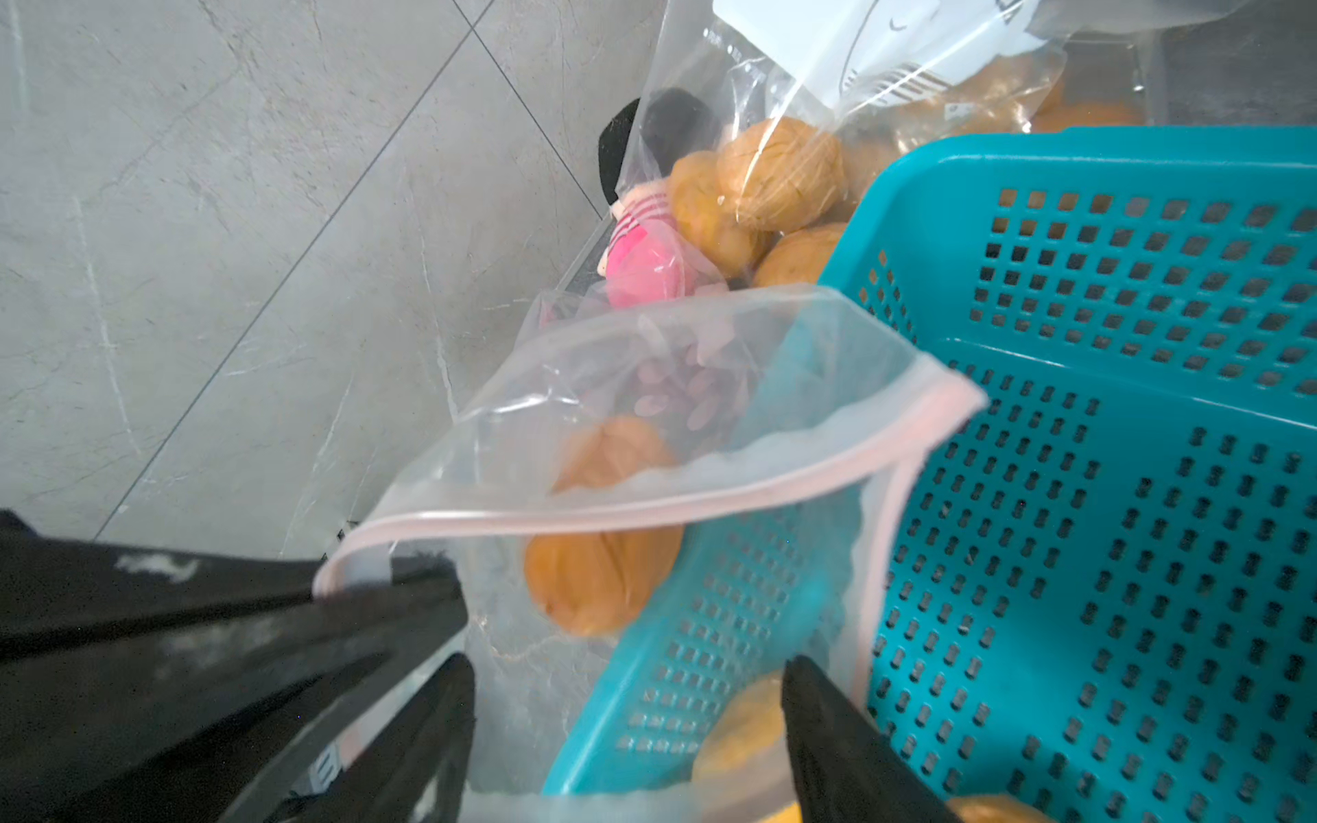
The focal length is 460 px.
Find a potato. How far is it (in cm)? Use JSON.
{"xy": [779, 167], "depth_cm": 23.6}
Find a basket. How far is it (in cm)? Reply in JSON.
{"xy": [1095, 673], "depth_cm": 19.6}
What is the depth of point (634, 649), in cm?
19.2
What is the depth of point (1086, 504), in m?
0.217
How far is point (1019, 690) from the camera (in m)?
0.205
